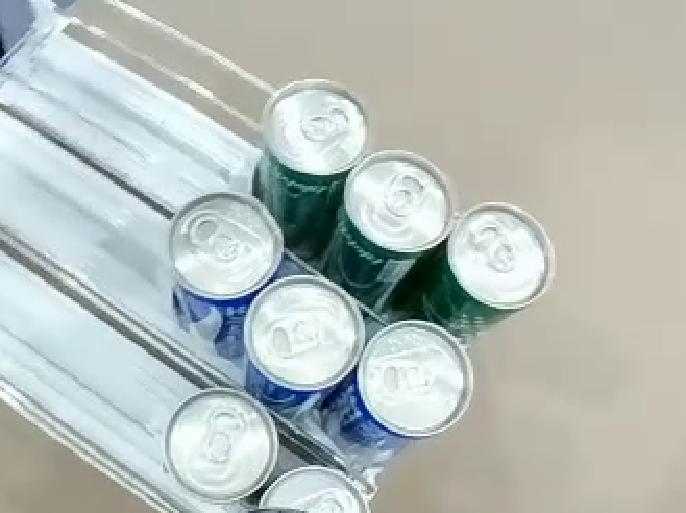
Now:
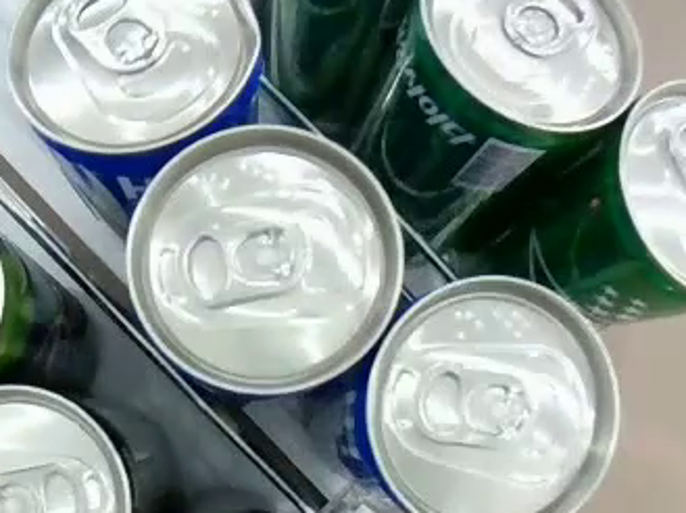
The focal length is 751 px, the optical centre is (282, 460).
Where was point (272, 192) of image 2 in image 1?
[301, 304]
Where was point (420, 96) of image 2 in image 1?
[354, 245]
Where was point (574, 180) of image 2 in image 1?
[436, 267]
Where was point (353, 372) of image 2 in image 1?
[350, 374]
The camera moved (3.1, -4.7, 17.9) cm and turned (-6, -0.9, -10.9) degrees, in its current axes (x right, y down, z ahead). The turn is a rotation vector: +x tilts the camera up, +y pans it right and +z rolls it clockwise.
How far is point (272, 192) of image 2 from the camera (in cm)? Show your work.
In image 1: (301, 304)
Lens distortion: too large to triangulate
Estimated depth ≈ 13.6 cm
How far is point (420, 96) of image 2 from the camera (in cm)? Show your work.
In image 1: (354, 245)
Lens distortion: too large to triangulate
Estimated depth ≈ 14.9 cm
